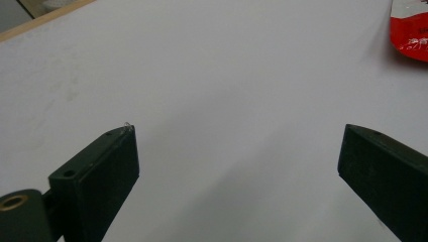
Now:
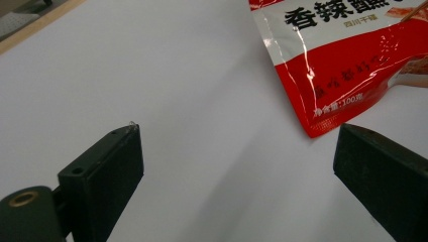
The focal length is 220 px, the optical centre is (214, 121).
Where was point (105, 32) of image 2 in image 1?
out of view
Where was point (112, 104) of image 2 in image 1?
[203, 44]
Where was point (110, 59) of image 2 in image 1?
[202, 10]
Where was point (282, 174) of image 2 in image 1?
[378, 122]
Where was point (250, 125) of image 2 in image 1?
[344, 78]
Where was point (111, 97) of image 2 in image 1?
[202, 39]
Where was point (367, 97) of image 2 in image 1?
out of view
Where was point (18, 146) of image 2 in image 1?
[117, 66]
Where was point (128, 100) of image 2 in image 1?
[219, 43]
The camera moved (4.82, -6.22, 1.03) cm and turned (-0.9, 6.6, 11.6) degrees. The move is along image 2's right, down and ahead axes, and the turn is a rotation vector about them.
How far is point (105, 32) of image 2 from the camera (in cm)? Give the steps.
Same point in image 1: out of view, so can't triangulate
Depth by eye ~ 28.9 cm
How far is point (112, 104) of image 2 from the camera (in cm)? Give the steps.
Same point in image 1: (203, 44)
Lens distortion: small
With the camera's turn undone = (203, 44) rotated by (0.9, -6.6, -11.6) degrees = (161, 45)
Disparity in y = 45 - 104 = -59 px
Pixels from centre = 45 - 121 = -76 px
Depth = (focal length * move down - pixels from centre * move ahead) / disparity = (220 * (-6.22) - (-76) * 1.03) / (-59) = (-1368.4 - (-78.28)) / (-59) = -1290.12 / (-59) = 21.9 cm
